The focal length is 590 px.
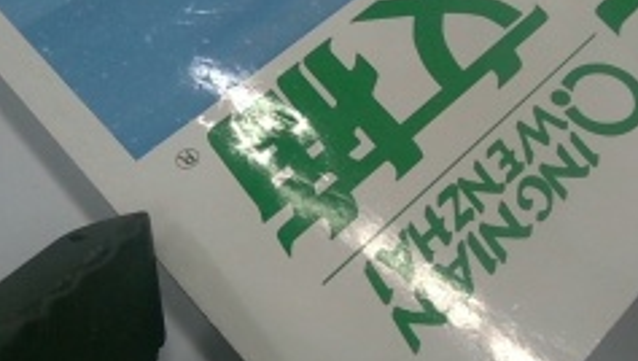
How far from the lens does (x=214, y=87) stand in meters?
0.12

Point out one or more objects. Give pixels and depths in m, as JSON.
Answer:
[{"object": "magazine", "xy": [391, 106], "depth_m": 0.112}]

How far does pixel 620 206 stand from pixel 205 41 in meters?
0.09

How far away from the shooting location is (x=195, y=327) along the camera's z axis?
9.3 centimetres

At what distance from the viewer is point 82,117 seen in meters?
0.12

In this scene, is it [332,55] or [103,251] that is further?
[332,55]

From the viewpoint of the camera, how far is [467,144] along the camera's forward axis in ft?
0.34

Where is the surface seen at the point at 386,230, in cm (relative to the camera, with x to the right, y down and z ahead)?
(1.1, 0.8, 9.1)

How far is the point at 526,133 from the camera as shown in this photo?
0.350ft

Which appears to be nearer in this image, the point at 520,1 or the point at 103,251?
the point at 103,251

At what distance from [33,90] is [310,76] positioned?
5.8 cm

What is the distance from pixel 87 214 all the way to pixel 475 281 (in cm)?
7.4

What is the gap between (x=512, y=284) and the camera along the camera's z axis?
0.09m

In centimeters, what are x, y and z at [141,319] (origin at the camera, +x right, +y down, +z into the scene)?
(-2.4, 1.9, 8.3)

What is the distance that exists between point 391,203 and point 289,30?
5.2 centimetres

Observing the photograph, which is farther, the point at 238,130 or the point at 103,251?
the point at 238,130

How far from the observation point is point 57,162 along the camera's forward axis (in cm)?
12.3

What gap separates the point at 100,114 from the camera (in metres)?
0.12
